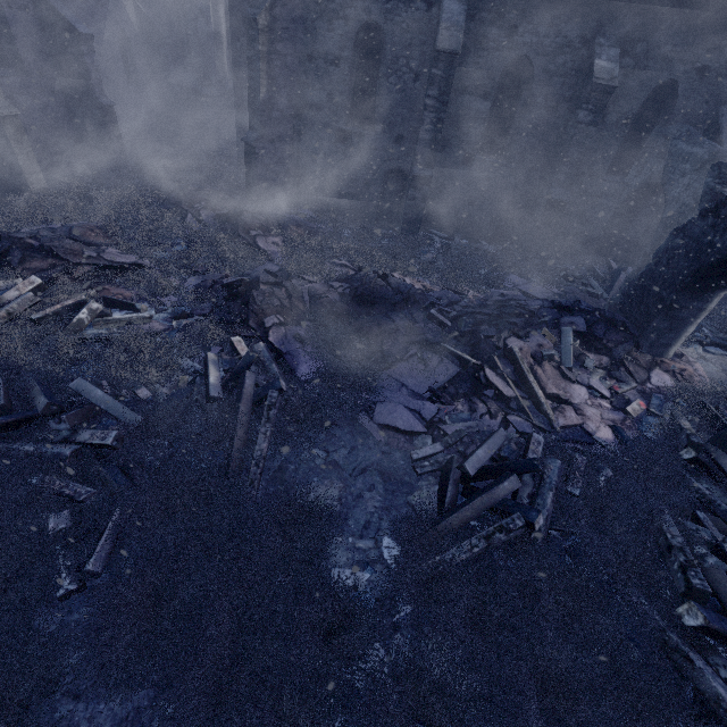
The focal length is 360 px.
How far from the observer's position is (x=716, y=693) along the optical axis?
3.42 meters

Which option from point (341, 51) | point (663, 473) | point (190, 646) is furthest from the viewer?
point (341, 51)

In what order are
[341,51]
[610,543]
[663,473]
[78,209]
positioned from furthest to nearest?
1. [341,51]
2. [78,209]
3. [663,473]
4. [610,543]

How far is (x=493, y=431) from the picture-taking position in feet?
19.7

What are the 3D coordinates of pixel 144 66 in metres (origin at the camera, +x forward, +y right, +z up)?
(17.03, -10.25, 13.92)

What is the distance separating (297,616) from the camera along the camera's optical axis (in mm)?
3479

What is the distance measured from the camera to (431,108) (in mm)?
10141

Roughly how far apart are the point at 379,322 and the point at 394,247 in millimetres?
4436

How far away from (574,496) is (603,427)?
2.07 metres

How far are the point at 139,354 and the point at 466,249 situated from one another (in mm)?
10111

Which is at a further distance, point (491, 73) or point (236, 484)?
point (491, 73)

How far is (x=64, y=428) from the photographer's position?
14.5ft

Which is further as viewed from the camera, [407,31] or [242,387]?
[407,31]

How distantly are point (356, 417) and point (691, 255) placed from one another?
7.60 metres

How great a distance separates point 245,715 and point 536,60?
14.8 meters

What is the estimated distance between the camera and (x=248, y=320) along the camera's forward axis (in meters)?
6.77

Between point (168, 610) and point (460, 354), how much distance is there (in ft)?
18.3

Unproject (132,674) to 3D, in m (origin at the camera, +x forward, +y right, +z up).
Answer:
(3.12, -1.98, -2.66)

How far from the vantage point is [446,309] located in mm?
8234

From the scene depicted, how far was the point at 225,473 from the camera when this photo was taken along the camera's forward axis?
15.6ft

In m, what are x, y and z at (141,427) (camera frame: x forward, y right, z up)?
(4.92, -3.00, -0.87)

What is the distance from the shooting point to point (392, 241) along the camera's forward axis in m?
11.8

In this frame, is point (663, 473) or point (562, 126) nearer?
point (663, 473)
